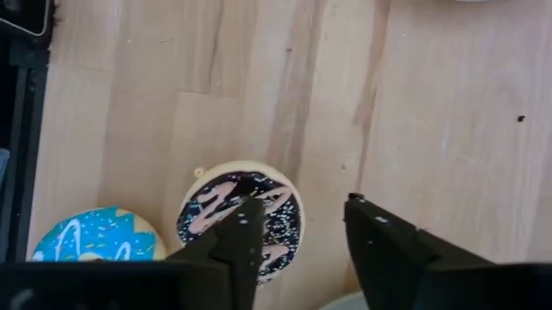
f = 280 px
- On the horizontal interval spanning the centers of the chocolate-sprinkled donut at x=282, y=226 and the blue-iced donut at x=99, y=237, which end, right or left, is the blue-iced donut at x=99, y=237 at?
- Left
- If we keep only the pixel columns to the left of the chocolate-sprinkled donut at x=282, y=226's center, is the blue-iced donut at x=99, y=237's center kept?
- Yes
